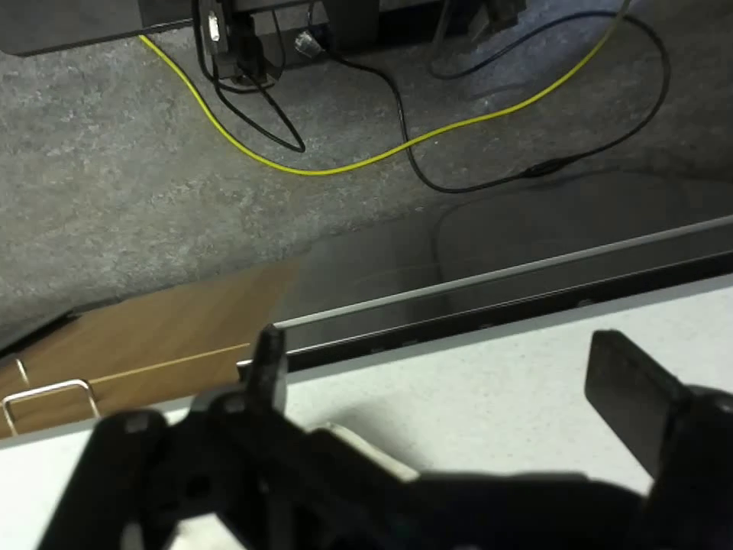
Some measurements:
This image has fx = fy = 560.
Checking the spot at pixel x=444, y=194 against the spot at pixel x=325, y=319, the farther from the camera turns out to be the spot at pixel x=444, y=194.
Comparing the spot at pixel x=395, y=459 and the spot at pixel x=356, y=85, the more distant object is the spot at pixel x=356, y=85.
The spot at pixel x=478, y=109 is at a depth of 1.271 m.
